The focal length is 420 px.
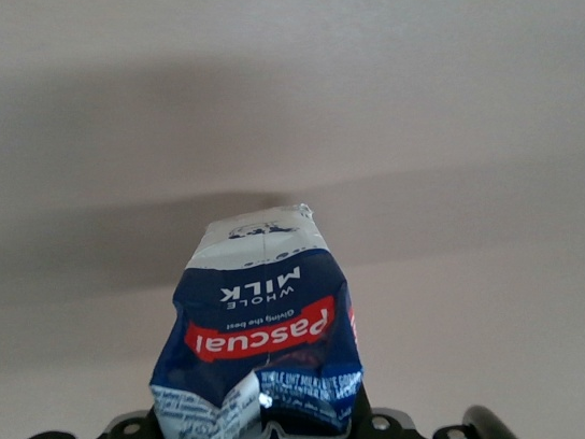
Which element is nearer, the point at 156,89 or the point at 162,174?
the point at 156,89

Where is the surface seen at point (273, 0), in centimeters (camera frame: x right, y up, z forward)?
(-1.3, 15.5, 29.8)

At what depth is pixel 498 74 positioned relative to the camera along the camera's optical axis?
0.332m

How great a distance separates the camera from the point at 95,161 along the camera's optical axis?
32.8 centimetres

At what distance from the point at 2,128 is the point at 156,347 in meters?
0.227

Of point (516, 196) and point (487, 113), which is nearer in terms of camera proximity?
point (487, 113)

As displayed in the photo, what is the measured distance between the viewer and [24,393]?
1.324ft

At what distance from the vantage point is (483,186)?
0.367 meters

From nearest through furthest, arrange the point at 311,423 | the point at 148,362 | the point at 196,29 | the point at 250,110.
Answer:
the point at 311,423, the point at 196,29, the point at 250,110, the point at 148,362

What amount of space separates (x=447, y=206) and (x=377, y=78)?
0.130 metres

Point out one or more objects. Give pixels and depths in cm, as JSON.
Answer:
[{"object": "milk", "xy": [260, 340], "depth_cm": 13.0}]

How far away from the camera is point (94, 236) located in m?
0.350

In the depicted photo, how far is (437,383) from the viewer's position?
0.452 metres

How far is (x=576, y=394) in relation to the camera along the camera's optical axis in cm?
48.1

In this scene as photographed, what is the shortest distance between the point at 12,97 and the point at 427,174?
1.080ft

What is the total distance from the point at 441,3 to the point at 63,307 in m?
0.401

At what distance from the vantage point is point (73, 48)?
0.297 metres

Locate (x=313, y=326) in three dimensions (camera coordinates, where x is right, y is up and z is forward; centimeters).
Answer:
(0.7, -3.5, 13.6)
